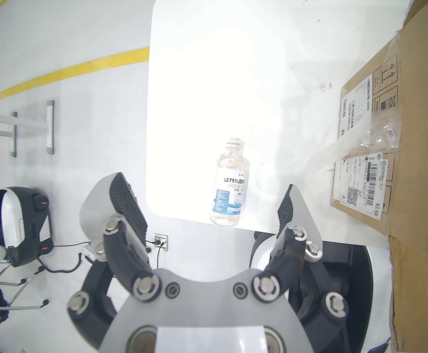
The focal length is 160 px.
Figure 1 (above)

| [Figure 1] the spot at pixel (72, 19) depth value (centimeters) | 122.1 |
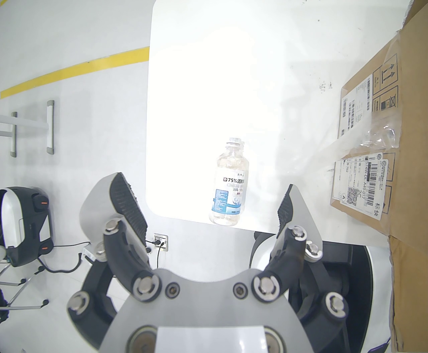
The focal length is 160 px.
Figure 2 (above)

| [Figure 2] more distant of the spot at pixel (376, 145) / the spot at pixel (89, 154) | spot at pixel (89, 154) |
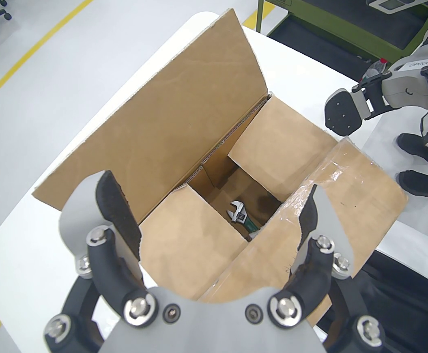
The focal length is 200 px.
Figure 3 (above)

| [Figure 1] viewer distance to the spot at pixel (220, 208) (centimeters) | 31.7 |
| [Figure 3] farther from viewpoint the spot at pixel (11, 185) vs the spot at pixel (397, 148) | spot at pixel (11, 185) |
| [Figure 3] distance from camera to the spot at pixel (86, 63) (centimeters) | 143.3 |
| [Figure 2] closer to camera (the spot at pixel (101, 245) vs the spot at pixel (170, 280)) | spot at pixel (170, 280) |
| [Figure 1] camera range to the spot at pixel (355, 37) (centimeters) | 28.0 |
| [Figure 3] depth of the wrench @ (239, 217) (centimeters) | 39.8 |
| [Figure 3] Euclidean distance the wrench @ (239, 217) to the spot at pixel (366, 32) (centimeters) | 86.1 |
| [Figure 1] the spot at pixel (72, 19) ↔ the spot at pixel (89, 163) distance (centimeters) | 129.7 |
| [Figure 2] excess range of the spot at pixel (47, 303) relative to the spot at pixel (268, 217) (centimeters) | 120.9 |
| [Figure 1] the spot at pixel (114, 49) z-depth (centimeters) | 112.4 |
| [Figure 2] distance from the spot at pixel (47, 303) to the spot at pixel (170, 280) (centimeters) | 269.2 |
